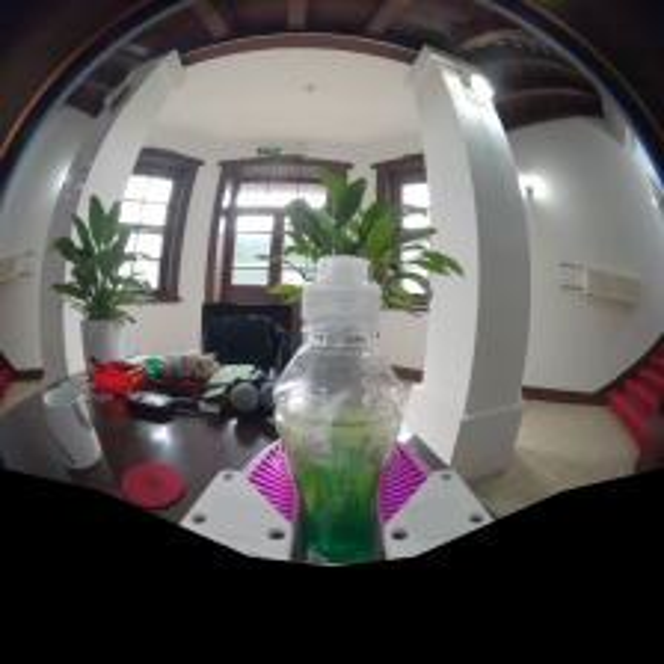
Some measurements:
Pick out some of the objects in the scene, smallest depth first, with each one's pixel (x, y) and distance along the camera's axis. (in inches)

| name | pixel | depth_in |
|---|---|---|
| red round coaster | [152, 484] | 7.8 |
| black office chair | [247, 339] | 39.2 |

